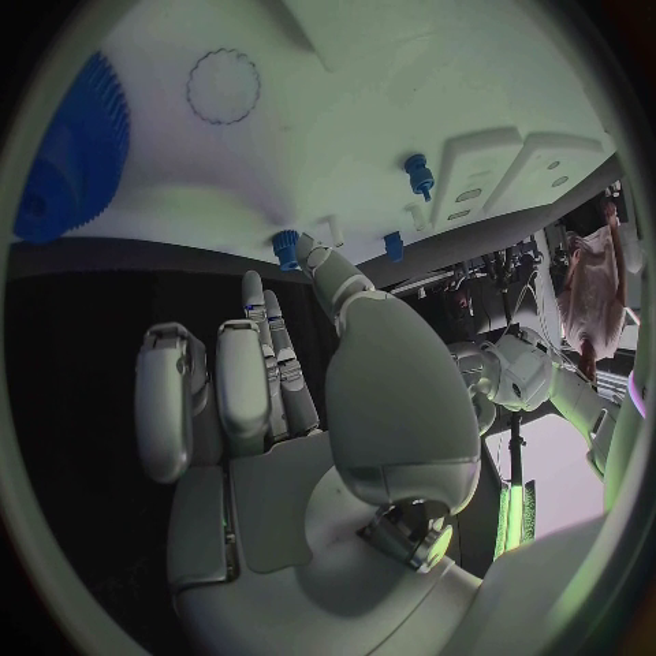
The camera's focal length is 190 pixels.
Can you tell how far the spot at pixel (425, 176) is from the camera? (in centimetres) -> 8.2 cm
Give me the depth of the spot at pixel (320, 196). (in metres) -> 0.104 m
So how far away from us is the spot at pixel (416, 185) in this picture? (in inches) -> 3.4 in
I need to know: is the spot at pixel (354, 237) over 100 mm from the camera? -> yep
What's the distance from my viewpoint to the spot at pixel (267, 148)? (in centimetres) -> 6.2 cm
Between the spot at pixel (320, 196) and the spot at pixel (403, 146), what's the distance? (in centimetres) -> 5.5 cm
